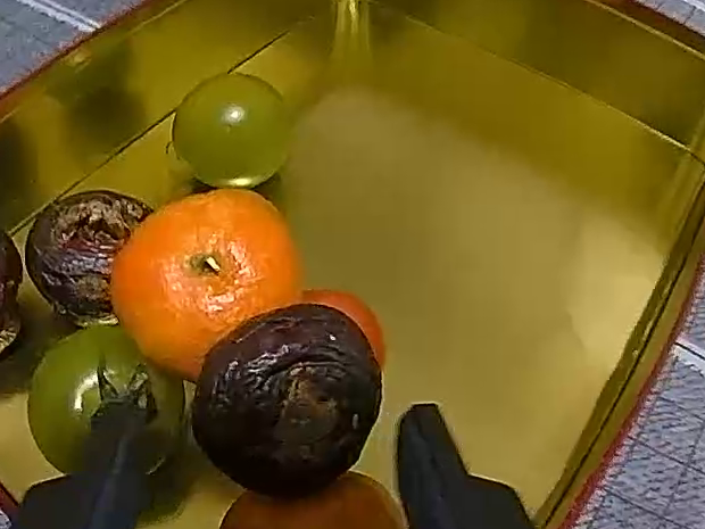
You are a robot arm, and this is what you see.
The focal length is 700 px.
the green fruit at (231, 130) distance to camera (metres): 0.202
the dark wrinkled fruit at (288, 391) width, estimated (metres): 0.034
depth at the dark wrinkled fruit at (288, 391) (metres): 0.114
